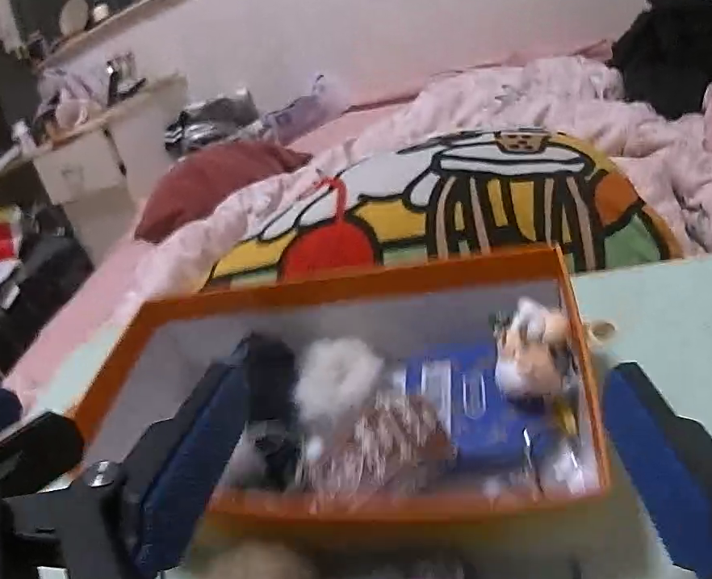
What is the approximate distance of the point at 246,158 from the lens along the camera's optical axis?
3.482 feet

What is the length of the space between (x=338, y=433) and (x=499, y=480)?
0.249 feet

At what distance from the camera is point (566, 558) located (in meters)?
0.16

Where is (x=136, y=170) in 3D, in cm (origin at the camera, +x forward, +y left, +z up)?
(133.5, 65.6, 32.8)

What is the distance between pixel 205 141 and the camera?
4.648 feet

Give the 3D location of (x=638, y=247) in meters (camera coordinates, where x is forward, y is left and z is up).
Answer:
(0.281, -0.180, 0.024)

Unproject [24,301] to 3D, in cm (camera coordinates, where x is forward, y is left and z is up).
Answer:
(139.0, 110.7, -7.3)

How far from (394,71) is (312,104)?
0.852ft

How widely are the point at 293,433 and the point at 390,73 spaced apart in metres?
1.31

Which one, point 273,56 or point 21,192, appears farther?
point 21,192

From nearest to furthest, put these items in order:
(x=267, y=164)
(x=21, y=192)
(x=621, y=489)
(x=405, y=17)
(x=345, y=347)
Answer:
(x=621, y=489)
(x=345, y=347)
(x=267, y=164)
(x=405, y=17)
(x=21, y=192)

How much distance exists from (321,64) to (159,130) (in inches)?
21.62

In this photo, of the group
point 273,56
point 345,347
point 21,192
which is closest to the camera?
point 345,347

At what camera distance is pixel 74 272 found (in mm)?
1586

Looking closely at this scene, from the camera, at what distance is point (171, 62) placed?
147.9 cm

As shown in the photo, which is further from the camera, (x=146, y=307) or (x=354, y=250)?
(x=354, y=250)

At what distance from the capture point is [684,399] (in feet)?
0.65

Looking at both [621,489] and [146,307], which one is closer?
[621,489]

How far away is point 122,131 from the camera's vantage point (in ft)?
4.18

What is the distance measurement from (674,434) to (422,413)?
0.436 feet

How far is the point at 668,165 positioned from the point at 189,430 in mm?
611

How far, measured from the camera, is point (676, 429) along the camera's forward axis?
0.246 ft

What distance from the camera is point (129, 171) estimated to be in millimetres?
1310
